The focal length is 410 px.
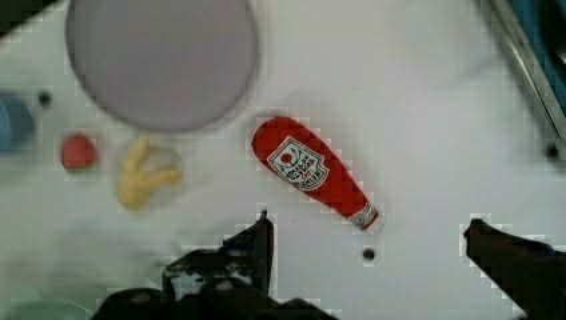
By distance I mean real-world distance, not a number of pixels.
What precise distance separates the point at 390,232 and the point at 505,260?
1.410 feet

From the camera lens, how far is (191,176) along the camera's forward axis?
56.6 centimetres

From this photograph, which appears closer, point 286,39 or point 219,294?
point 219,294

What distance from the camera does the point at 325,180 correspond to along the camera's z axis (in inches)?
20.40

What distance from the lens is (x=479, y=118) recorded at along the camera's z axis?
0.577m

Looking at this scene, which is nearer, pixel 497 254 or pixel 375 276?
pixel 497 254

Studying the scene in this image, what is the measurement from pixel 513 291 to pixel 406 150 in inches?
17.40

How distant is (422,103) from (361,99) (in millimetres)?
86

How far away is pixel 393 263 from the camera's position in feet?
1.820

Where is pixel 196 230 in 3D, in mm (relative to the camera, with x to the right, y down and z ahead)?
(-124, 102, 563)

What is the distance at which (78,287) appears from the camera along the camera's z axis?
1.816ft

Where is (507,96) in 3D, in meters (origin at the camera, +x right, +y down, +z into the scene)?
(0.308, -0.082, 0.580)

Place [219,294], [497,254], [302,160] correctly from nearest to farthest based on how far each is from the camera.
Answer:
[219,294] < [497,254] < [302,160]

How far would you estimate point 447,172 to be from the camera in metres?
0.569

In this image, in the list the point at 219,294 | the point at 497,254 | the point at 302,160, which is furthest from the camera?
the point at 302,160

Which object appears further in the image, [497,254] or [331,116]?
[331,116]

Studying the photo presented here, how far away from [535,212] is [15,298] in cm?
71.2

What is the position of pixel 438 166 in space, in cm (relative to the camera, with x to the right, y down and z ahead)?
(20.7, 1.5, 57.0)

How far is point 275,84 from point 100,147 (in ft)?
0.834

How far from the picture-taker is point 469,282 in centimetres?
55.4

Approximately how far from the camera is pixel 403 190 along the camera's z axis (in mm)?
566

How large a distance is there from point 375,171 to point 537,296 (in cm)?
44.7

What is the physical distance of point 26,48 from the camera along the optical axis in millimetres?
563
